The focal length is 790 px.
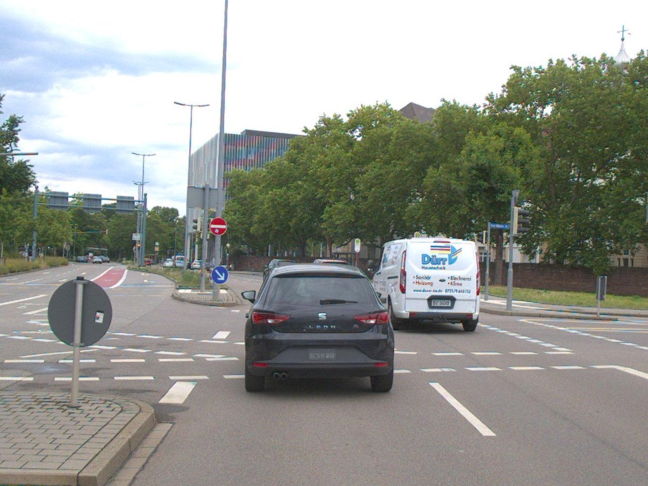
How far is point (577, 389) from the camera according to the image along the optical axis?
991 cm

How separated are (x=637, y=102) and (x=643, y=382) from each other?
53.9 metres

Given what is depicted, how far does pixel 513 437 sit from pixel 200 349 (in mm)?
7680

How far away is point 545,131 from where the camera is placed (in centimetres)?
6709

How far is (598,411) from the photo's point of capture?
836 centimetres

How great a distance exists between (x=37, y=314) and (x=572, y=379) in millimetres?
15776

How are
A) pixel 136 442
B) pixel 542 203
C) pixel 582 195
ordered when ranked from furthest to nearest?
pixel 582 195 > pixel 542 203 > pixel 136 442

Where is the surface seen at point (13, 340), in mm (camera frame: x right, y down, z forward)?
(-5684, 1713, 14429)

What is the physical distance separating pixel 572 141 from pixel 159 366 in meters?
55.8

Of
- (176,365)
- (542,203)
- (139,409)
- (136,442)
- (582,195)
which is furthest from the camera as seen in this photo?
(582,195)

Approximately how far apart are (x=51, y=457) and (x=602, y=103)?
60.9 metres

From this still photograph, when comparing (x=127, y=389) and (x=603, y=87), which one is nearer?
(x=127, y=389)

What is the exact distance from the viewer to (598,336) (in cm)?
1776

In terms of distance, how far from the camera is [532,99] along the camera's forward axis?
67.6 metres

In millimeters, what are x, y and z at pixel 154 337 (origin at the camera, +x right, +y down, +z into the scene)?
(-3387, 1794, 15778)

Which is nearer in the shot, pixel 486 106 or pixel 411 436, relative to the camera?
pixel 411 436

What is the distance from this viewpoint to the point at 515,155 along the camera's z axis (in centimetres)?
5342

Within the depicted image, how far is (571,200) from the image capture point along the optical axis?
220 feet

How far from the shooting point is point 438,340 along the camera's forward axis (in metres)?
15.8

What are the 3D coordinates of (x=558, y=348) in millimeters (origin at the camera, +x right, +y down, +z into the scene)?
(4396, 1889, 14734)

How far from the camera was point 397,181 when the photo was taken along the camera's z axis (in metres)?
74.4

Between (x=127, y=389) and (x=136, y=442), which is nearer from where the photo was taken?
(x=136, y=442)

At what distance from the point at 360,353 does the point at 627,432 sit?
2.66m
